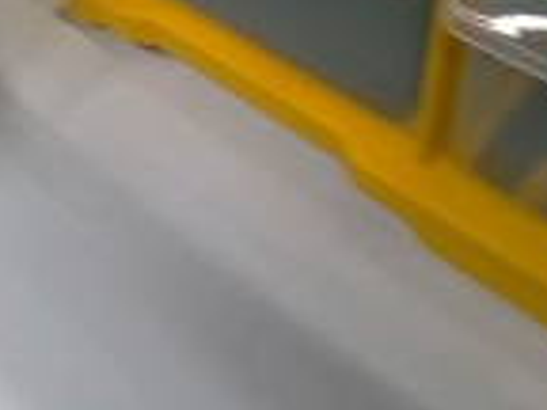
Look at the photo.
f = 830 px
Prompt: Where along the depth axis is the point at (112, 210), counting from the camera?
Response: The distance between the lens and the point at (112, 210) is 10.1 inches.

Prompt: What's the camera depth reading for the point at (112, 127)?
Response: The distance between the lens and the point at (112, 127) is 10.8 inches.

Prompt: Camera-to-point at (431, 305) range?
Response: The point at (431, 305) sits 9.2 inches from the camera.

